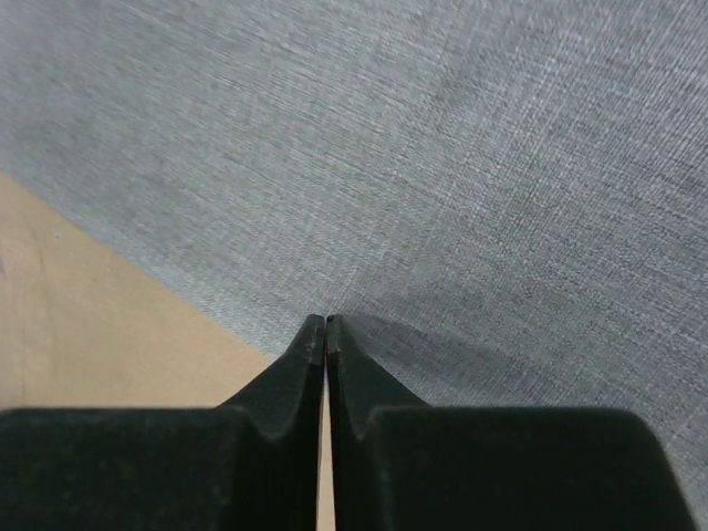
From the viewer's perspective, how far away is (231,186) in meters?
0.165

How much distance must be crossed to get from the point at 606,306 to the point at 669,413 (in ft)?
0.100

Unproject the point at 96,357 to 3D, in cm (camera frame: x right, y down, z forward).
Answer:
(-14.9, 5.3, 26.8)

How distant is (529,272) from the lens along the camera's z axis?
12.6 cm

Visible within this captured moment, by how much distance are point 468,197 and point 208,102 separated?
3.62 inches

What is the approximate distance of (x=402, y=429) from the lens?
33 millimetres

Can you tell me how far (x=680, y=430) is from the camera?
120 millimetres

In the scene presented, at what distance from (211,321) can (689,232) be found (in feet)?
0.554

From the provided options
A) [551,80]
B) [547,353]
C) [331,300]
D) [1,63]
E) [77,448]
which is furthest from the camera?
[1,63]

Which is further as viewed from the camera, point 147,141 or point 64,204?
point 64,204

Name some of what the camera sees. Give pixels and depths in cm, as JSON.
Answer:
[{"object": "napkin", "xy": [460, 166], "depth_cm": 12.6}]

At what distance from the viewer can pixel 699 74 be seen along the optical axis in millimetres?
100

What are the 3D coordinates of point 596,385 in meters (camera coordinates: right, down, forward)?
(0.063, 0.031, 0.127)

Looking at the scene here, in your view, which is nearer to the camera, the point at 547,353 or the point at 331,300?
the point at 547,353

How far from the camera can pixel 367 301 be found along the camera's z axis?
6.03 inches

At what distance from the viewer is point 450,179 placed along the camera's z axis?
128 millimetres

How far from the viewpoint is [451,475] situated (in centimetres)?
3.1

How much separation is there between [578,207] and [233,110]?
0.106 metres
